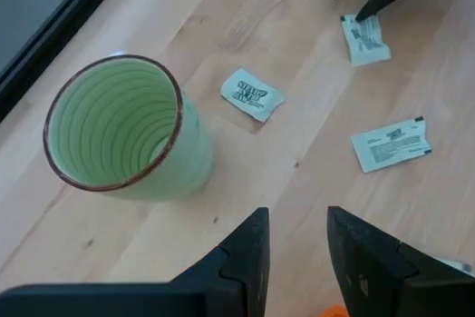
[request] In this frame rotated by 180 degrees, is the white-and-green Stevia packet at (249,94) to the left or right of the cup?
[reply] left
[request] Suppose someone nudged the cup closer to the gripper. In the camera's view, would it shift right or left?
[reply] right
